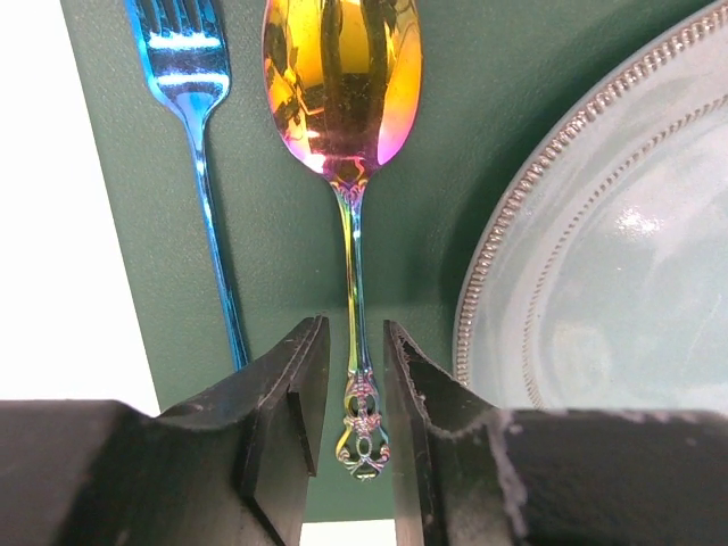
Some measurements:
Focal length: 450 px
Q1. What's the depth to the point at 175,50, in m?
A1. The point at 175,50 appears at a camera distance of 0.121 m.

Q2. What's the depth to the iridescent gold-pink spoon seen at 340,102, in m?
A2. The iridescent gold-pink spoon seen at 340,102 appears at a camera distance of 0.116 m.

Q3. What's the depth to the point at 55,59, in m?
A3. The point at 55,59 appears at a camera distance of 0.123 m.

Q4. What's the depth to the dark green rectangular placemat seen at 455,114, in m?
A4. The dark green rectangular placemat seen at 455,114 appears at a camera distance of 0.136 m.

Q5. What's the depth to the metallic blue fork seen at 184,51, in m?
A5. The metallic blue fork seen at 184,51 appears at a camera distance of 0.121 m.

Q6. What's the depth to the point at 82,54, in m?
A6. The point at 82,54 appears at a camera distance of 0.123 m.

